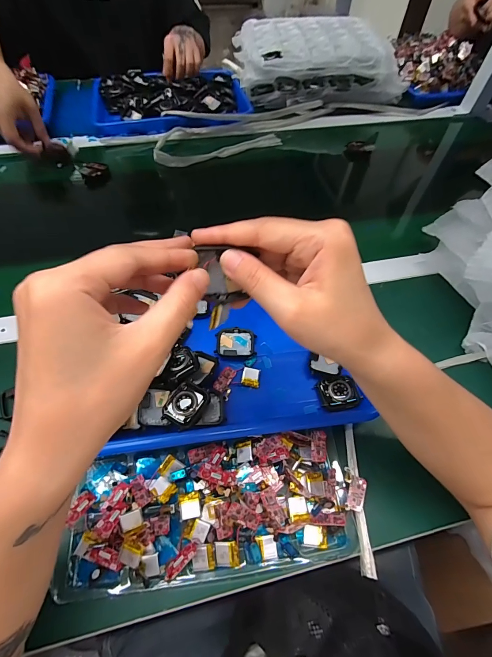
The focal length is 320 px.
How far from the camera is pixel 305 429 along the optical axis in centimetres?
32.6

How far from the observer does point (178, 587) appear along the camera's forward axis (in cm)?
26.9

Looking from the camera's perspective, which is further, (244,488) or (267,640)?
(267,640)

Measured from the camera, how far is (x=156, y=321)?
0.498ft

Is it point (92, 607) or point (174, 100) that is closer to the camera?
point (92, 607)

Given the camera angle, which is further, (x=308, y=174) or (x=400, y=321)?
(x=308, y=174)

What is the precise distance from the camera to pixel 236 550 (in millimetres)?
275

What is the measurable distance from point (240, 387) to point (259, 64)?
68.9 centimetres

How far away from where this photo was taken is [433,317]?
42.0 cm

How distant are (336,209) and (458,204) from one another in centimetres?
166.4

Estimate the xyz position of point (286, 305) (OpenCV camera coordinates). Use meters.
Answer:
(0.022, -0.012, 0.172)

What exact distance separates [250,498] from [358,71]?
823mm

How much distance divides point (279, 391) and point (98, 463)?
0.646 ft

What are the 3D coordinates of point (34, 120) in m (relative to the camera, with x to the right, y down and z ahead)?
(-0.368, -0.361, 0.558)

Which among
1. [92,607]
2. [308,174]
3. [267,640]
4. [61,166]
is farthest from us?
[308,174]

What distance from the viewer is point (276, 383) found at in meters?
0.36

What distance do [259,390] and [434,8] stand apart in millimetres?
1620

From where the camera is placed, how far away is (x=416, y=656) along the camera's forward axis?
0.32 meters

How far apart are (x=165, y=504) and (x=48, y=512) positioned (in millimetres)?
155

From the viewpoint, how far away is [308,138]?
2.505 feet

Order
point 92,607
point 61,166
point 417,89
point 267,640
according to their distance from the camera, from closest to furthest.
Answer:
point 92,607
point 267,640
point 61,166
point 417,89

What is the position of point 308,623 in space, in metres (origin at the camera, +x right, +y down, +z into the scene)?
(0.067, 0.317, 0.345)

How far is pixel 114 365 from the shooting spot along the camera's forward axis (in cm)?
13.7
